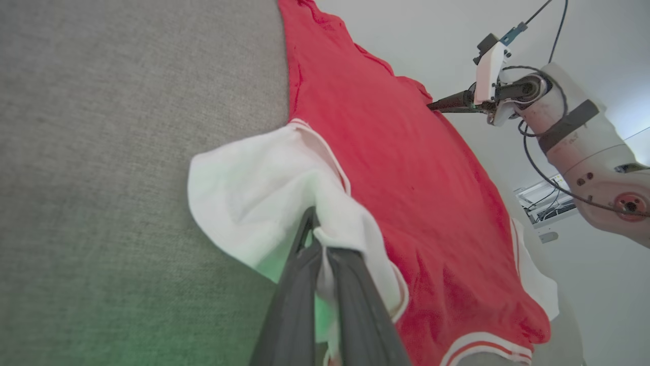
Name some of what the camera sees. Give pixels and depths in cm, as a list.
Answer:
- pale rack (545,200): 159.5 cm

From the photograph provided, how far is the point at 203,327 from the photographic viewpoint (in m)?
0.104

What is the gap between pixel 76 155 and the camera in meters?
0.099

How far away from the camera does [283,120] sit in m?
0.175

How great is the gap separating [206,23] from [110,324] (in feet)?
0.621

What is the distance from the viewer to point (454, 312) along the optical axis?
0.186 m

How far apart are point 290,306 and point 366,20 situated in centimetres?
56.8

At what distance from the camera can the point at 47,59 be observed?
107 millimetres

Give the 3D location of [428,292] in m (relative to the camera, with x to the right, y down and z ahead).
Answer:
(0.072, 0.081, 0.172)

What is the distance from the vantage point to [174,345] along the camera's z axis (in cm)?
9.7

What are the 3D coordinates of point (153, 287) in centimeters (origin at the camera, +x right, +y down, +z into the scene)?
(-6.8, 4.5, 9.9)

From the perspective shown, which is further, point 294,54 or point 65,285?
point 294,54

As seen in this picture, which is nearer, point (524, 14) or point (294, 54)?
point (294, 54)

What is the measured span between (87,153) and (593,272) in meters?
1.727

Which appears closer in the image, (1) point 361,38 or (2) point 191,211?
(2) point 191,211

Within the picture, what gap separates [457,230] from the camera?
0.800 feet

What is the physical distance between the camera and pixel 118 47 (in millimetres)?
130

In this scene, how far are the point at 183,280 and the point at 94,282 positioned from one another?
3.0 centimetres
